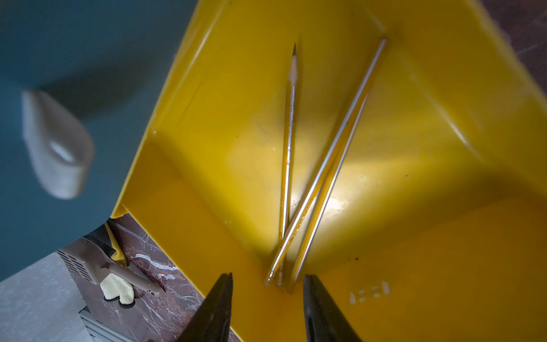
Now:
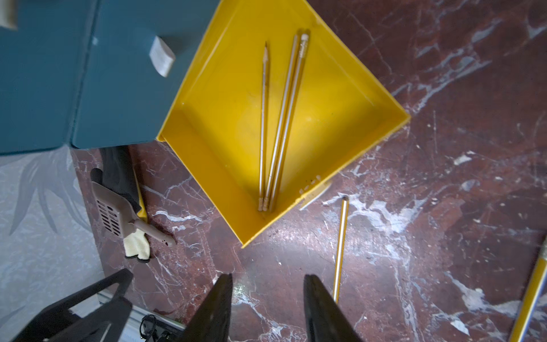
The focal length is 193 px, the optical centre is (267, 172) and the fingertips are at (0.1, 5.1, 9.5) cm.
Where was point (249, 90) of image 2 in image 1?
[261, 123]
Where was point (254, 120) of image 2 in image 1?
[269, 168]
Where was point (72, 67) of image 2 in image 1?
out of view
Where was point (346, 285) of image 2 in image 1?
out of view
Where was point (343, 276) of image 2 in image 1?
out of view
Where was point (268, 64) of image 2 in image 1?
[297, 87]
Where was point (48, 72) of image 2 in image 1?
out of view
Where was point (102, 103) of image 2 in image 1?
out of view
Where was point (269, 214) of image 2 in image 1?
[288, 295]
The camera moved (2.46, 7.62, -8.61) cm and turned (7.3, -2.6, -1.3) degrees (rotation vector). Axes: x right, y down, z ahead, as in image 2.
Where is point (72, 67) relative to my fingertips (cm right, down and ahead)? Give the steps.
Match in image 1: out of view, so can't triangulate
Depth by eye ≈ 11.4 cm
Right of the camera ≈ -11.6 cm
Down from the camera ≈ -5.8 cm
Offset = (right, down, depth) − fingertips = (-11.6, -5.8, 11.4) − (0.1, 5.1, 9.5) = (-11.7, -10.9, 1.9) cm
Is that point where the fingertips would close? no
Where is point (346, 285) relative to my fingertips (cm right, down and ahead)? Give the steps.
Match in image 1: out of view, so can't triangulate
Depth by eye ≈ 23.7 cm
Right of the camera ≈ 9.7 cm
Down from the camera ≈ 13.1 cm
Offset = (right, down, depth) − fingertips = (9.7, 13.1, 23.7) − (0.1, 5.1, 9.5) = (9.6, 8.0, 14.2) cm
Is that point where the fingertips would close? no
